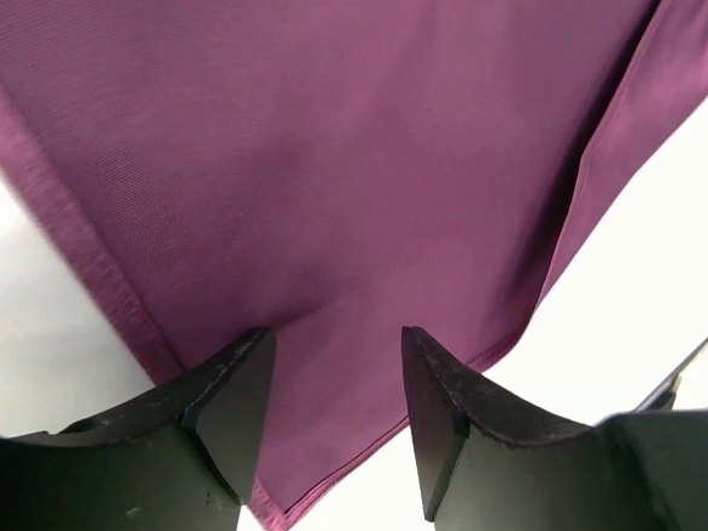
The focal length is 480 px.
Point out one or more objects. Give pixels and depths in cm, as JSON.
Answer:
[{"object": "cloth", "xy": [325, 164], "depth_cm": 14.6}]

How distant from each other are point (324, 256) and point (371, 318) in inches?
1.46

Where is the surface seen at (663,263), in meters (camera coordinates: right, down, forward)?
(0.231, -0.002, 0.353)

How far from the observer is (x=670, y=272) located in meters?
0.374

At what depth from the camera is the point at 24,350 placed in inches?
4.29

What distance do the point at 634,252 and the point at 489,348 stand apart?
143mm

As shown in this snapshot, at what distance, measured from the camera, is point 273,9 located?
0.120 metres

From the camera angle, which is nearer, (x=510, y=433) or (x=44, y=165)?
(x=510, y=433)

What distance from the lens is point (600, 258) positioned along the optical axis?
0.930 ft

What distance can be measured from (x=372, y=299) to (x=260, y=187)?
6.5 cm

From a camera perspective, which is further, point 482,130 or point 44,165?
point 482,130

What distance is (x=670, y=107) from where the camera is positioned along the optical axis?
26.5 centimetres

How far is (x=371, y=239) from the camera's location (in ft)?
0.555

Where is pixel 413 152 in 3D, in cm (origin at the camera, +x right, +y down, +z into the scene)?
(2.0, -3.9, 16.6)

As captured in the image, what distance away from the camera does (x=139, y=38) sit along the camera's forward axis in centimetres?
10.6

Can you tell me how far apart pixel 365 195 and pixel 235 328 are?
0.199ft

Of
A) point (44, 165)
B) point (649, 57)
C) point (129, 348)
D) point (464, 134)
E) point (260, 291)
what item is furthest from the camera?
point (649, 57)

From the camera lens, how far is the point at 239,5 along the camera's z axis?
0.377 feet
